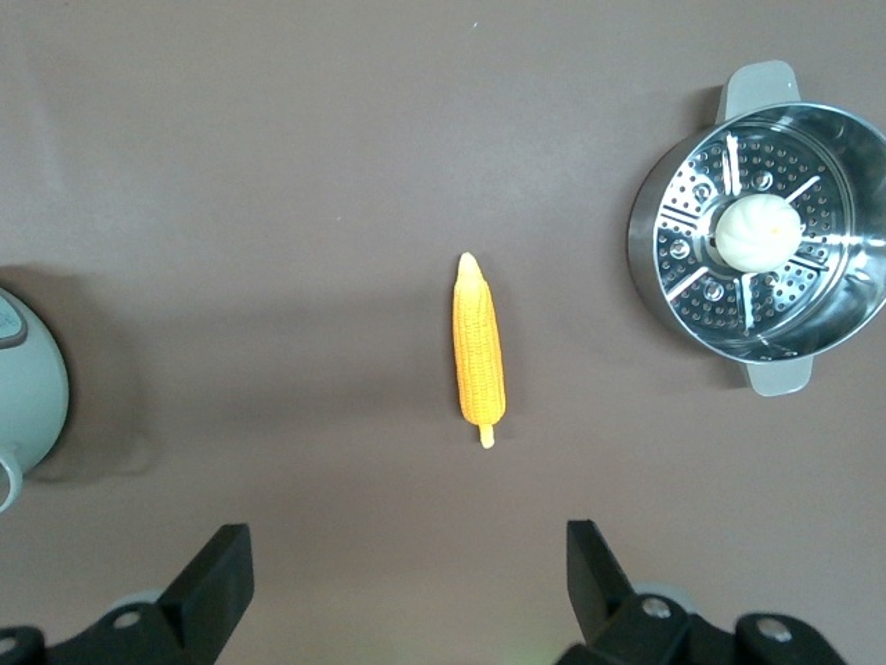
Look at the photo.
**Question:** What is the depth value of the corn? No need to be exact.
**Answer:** Roughly 55 cm.

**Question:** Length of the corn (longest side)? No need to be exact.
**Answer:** Roughly 22 cm.

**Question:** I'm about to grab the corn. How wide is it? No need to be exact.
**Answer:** Roughly 5 cm.

